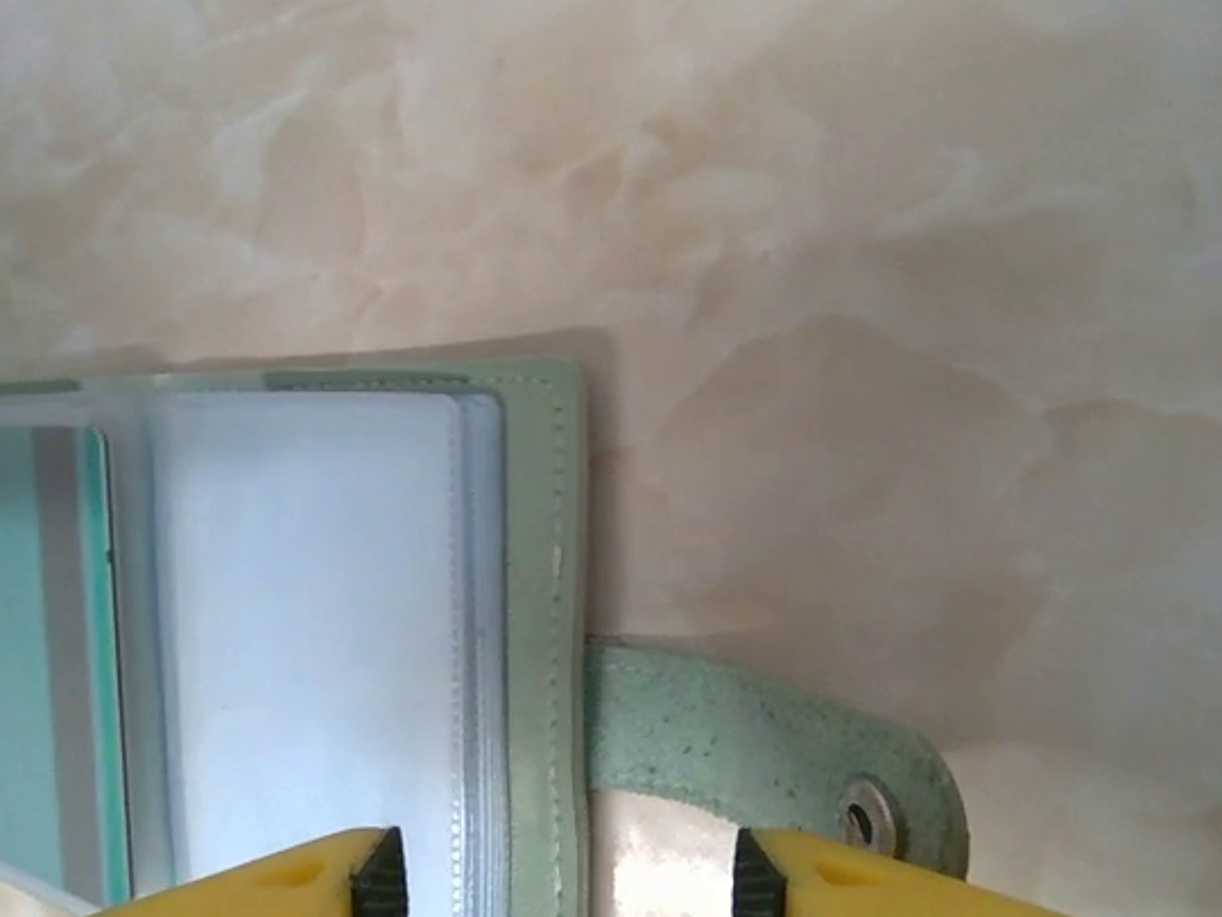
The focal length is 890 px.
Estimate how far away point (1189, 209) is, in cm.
9.7
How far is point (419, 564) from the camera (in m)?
0.14
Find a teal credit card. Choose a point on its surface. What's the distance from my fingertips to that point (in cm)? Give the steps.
Where the fingertips would meet: pixel (572, 871), depth ≈ 9.3 cm
Teal credit card: pixel (26, 535), depth ≈ 16.8 cm
Ahead = object depth - fingertip depth = 16.8 - 9.3 = 7.5 cm
Right of the fingertips ≈ -10.3 cm
Down from the fingertips ≈ -3.5 cm
Distance = sqrt(ahead^2 + right^2 + down^2) = sqrt(7.5^2 + (-10.3)^2 + (-3.5)^2) = 13.2 cm
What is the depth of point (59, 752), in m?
0.17
